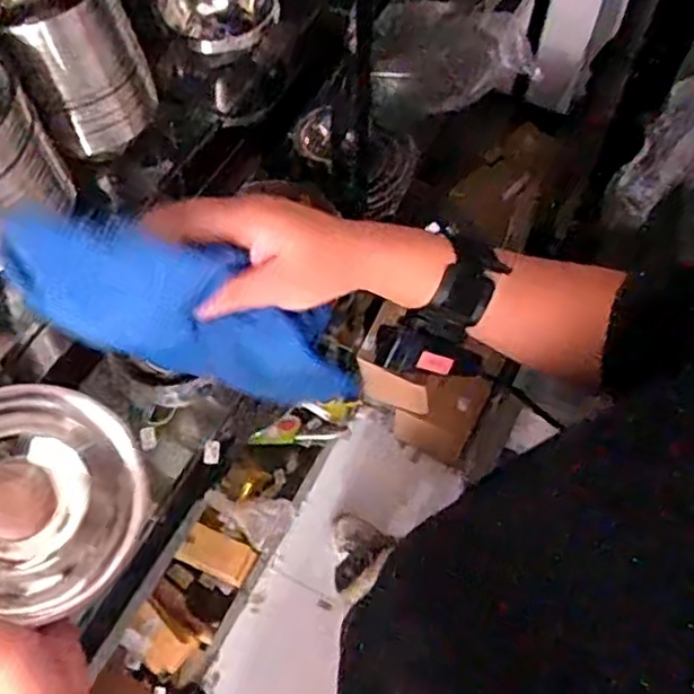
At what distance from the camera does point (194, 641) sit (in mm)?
1291

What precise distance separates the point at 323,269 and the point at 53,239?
5.96 inches

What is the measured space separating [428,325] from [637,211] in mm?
329

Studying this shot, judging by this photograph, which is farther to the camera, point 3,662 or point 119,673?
point 119,673

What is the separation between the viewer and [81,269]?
0.393m

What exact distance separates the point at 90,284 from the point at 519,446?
1.187m

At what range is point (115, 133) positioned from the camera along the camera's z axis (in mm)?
648

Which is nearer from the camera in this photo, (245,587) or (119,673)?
(119,673)

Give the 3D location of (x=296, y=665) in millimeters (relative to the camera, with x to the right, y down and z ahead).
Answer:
(-98, 619, 1414)

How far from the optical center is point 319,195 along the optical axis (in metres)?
1.133

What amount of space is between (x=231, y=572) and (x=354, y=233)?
3.581ft

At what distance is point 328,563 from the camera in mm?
1522

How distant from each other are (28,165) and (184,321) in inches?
8.83

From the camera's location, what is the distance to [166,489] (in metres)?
1.335

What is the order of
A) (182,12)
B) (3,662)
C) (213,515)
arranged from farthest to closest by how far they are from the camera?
(213,515) → (182,12) → (3,662)

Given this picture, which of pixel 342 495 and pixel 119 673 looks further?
pixel 342 495

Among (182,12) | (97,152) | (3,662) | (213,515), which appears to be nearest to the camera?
(3,662)

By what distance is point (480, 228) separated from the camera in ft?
5.263

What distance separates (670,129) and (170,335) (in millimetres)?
487

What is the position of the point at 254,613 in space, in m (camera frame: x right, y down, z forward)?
(-0.182, 0.523, 1.430)

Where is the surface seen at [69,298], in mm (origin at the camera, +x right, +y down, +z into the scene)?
(-150, -26, 394)

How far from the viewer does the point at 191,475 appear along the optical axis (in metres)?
1.382

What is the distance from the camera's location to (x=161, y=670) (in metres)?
1.234
